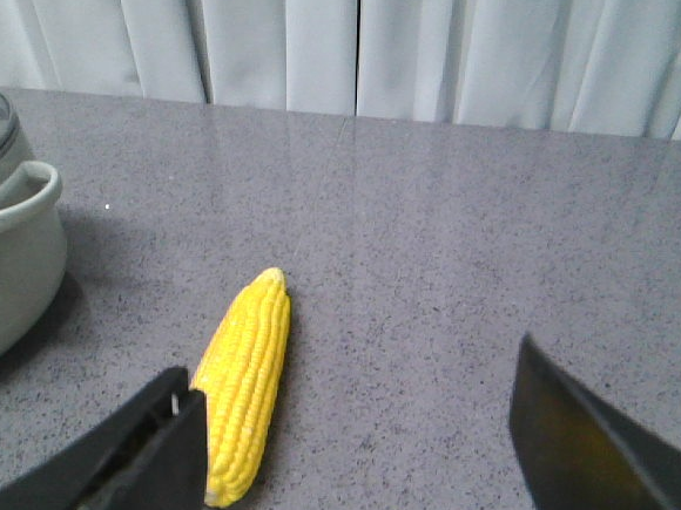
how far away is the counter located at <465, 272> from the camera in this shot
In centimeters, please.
Its depth is about 48.2 cm.
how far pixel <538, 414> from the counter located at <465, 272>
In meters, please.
Around 0.388 m, point to point.
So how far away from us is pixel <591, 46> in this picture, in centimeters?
About 65.3 cm.
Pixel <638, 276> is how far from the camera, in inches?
Maybe 19.0 in.
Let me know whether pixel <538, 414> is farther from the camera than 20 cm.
No.
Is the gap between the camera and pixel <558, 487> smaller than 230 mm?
Yes.
